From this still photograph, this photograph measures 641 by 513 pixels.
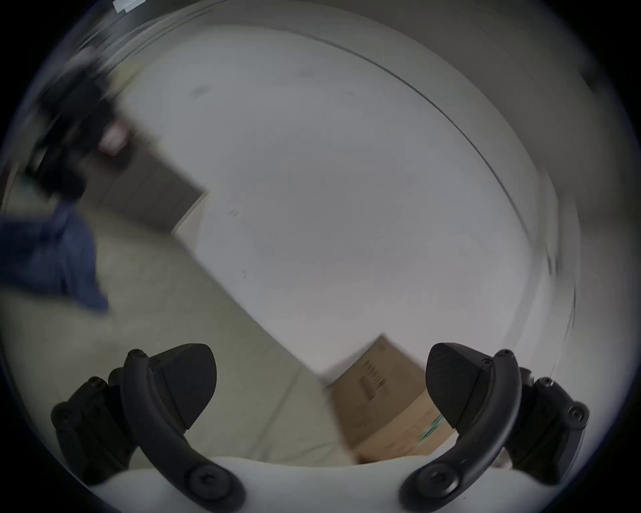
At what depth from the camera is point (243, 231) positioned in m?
1.14

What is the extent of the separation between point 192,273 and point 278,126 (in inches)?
47.83

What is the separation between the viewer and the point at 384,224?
4.079 ft

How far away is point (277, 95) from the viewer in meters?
1.26

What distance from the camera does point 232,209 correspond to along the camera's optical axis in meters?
1.14

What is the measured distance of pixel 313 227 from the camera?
119.3cm

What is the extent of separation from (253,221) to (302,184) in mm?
411

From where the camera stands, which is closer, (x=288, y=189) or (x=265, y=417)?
(x=265, y=417)

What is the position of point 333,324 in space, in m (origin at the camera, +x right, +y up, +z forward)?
(0.083, -0.429, 1.161)

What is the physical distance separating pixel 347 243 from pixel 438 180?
3.322 ft

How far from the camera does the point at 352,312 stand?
118.0cm

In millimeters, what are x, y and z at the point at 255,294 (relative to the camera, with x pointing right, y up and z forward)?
(-402, -233, 1119)

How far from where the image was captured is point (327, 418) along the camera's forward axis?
0.70 m

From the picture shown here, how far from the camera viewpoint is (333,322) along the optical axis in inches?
45.75

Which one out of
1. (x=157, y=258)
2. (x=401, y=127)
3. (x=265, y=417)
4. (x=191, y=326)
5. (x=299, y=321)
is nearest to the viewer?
(x=265, y=417)

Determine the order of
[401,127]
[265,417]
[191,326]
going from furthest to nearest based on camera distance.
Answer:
[401,127] → [191,326] → [265,417]

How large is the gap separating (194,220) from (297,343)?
107.3cm

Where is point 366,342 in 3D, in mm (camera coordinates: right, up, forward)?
(311, -575, 1175)

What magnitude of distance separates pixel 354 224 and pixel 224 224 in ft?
2.80

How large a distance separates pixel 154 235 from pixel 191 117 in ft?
4.17

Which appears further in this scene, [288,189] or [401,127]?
[401,127]

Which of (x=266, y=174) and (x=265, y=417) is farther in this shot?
(x=266, y=174)

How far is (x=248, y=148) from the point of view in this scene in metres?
1.19
